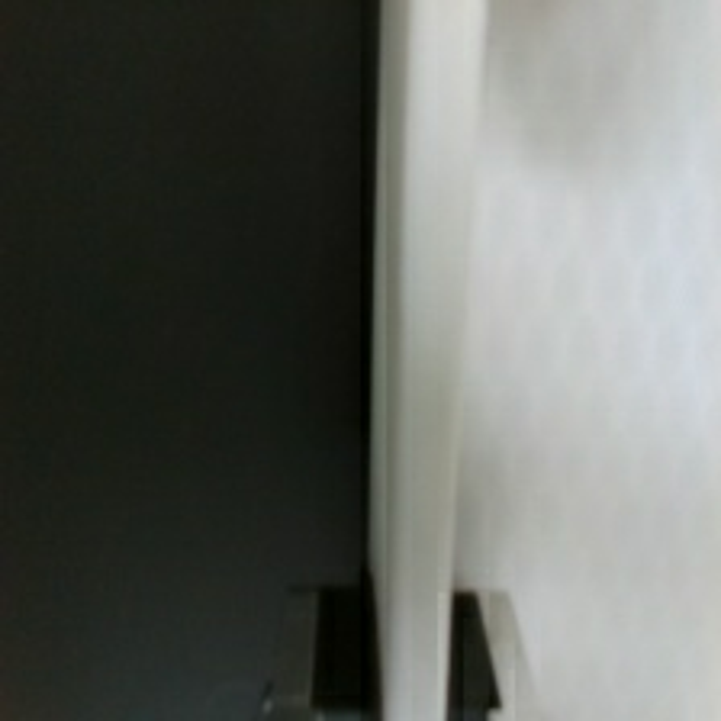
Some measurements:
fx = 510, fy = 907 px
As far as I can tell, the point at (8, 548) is 120 mm from the camera.
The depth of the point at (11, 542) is 120 mm.
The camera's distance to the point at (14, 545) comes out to 120 mm.
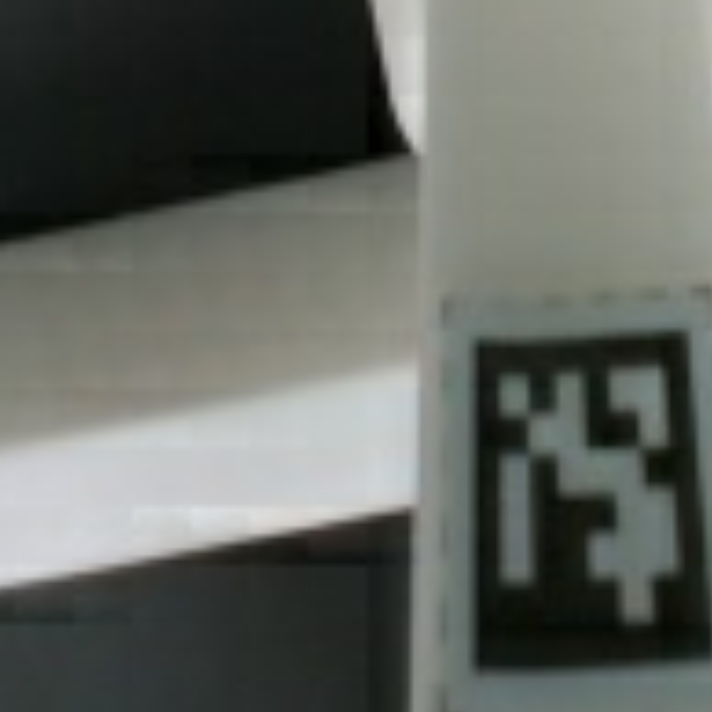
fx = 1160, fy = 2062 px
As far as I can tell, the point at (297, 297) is 208 mm from the camera.
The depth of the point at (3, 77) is 216 mm.
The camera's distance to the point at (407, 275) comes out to 202 mm.
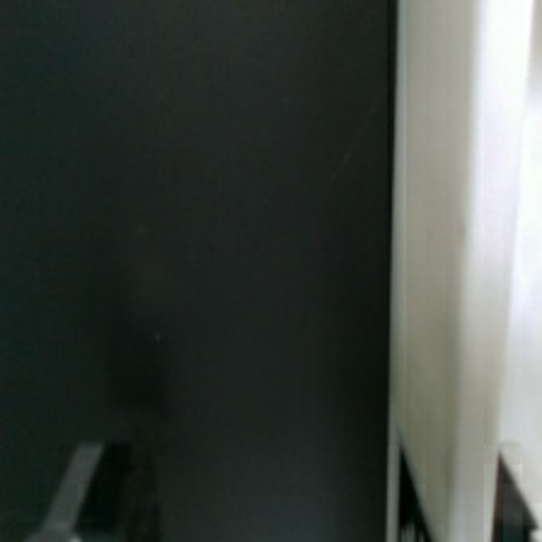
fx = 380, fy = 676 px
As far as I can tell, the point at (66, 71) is 78 mm from the camera.
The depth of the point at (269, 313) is 86 mm.
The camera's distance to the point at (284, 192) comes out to 81 mm.
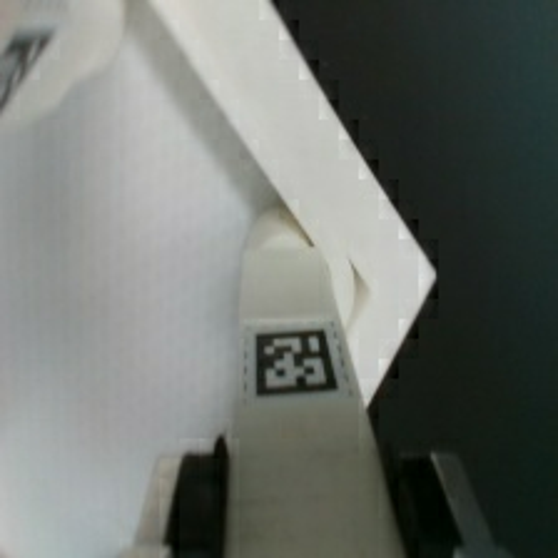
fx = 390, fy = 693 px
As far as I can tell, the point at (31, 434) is 194 mm from the camera.
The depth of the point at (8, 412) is 191 mm.
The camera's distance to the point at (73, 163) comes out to 173 mm.
